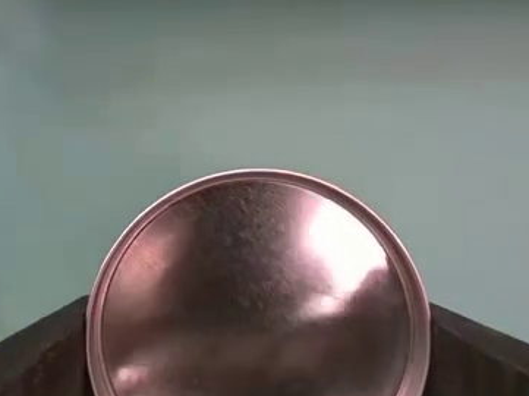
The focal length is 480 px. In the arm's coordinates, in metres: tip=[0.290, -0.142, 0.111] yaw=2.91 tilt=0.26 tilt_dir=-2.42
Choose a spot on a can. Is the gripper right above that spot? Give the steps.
Can: at (257, 329)
Going straight down, the gripper lands at: (251, 316)
Error right in the image ~ -0.002 m
Error up in the image ~ 0.001 m
Image right, in the arm's axes = (cos(yaw), sin(yaw)) = (cos(2.91), sin(2.91)) = (-0.973, 0.230)
Image up, in the arm's axes = (-sin(yaw), cos(yaw)) = (-0.230, -0.973)
Move = error right * image right + error up * image up = -0.002 * (-0.973, 0.230) + 0.001 * (-0.230, -0.973) = (0.002, -0.001) m
Goal = tip + move = (0.290, -0.142) + (0.002, -0.001) = (0.292, -0.143) m
Length of the move = sqrt(0.002**2 + (-0.001)**2) = 0.002 m
Lined up (within 0.02 m)? 0.002 < 0.02, so yes
